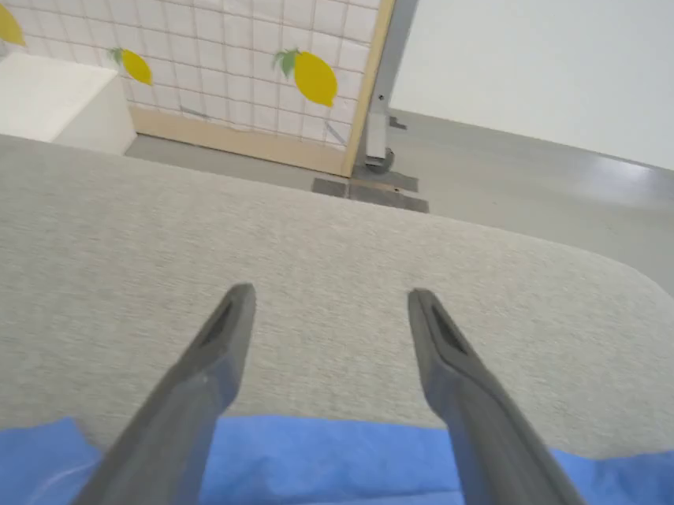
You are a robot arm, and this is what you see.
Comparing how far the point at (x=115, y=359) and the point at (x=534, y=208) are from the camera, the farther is the point at (x=534, y=208).
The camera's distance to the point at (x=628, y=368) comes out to 246 millimeters.
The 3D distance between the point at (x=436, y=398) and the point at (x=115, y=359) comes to 161 millimeters.
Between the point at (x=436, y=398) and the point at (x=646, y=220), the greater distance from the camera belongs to the point at (x=646, y=220).
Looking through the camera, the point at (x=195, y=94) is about 724 millimeters away.
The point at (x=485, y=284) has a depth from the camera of 264 millimeters.
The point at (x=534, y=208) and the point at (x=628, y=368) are 705 millimeters apart.
